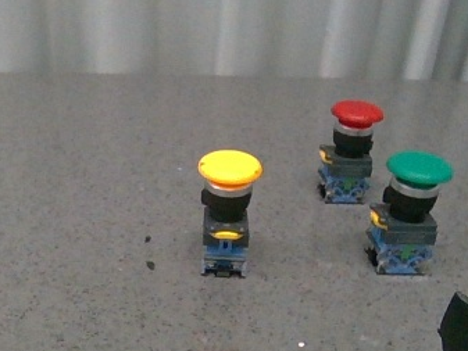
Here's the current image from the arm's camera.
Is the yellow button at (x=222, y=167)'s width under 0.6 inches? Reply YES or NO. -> NO
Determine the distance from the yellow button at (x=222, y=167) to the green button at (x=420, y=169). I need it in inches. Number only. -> 4.7
